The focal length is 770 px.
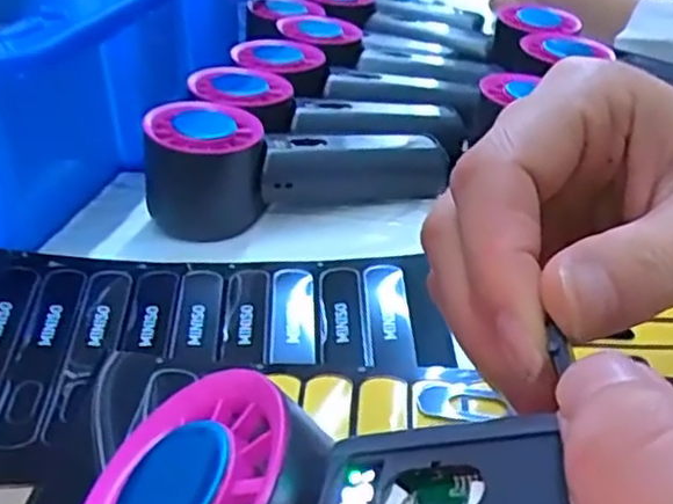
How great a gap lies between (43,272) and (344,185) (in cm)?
15.3

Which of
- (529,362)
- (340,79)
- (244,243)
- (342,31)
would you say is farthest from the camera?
(342,31)

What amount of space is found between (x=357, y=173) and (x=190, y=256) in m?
0.096

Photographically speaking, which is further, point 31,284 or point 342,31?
point 342,31

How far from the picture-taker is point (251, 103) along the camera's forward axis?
402 mm

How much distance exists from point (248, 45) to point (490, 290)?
35.9 centimetres

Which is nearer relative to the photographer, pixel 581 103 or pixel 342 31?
pixel 581 103

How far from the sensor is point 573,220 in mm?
178

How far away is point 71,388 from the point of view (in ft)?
0.946

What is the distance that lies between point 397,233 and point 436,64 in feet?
0.575

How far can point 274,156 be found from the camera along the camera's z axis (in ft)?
1.261

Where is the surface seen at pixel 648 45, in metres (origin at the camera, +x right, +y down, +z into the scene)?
(0.212, -0.140, 0.520)

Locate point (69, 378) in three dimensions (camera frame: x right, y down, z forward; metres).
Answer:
(-0.102, 0.048, 0.292)

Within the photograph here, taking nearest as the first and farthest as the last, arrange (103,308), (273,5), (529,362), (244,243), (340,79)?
(529,362) < (103,308) < (244,243) < (340,79) < (273,5)

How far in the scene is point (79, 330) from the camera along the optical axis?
0.309 metres

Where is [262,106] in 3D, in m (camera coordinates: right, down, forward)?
(-0.039, -0.077, 0.403)

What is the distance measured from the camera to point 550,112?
0.527 feet

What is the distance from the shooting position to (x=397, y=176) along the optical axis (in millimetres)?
405

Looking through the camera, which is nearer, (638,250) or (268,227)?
(638,250)

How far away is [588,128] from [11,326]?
24.0 cm

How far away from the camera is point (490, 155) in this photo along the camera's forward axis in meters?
0.155

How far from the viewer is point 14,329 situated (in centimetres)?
30.6

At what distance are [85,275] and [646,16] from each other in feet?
1.430
